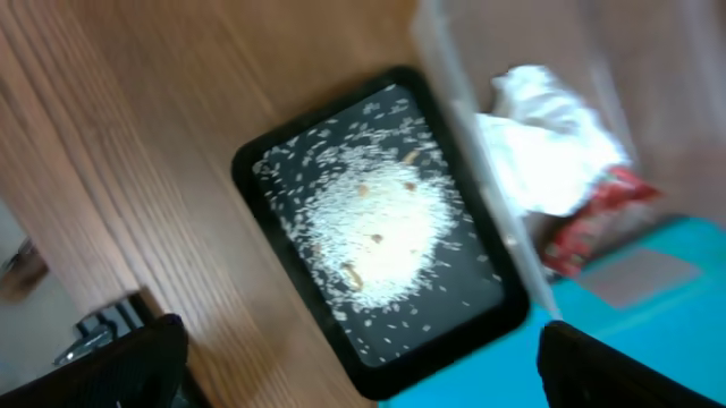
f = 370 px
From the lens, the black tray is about 15 inches away.
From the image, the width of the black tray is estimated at 8 inches.
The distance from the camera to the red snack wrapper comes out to 14 inches.
